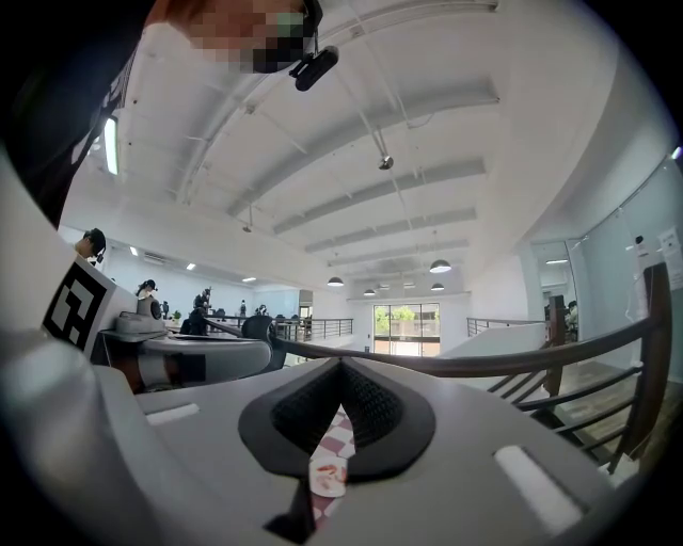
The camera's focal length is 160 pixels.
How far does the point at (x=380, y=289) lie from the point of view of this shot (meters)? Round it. about 5.9 m
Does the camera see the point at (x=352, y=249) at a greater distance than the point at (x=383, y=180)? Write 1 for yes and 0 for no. 1
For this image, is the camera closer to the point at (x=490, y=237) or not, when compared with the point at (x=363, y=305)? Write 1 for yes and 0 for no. 1
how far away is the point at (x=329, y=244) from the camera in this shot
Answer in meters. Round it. about 5.1 m
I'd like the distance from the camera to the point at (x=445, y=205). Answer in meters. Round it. about 3.2 m
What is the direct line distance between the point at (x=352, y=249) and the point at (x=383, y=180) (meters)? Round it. about 2.7 m
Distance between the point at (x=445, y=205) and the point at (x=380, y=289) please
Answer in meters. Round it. about 3.5 m
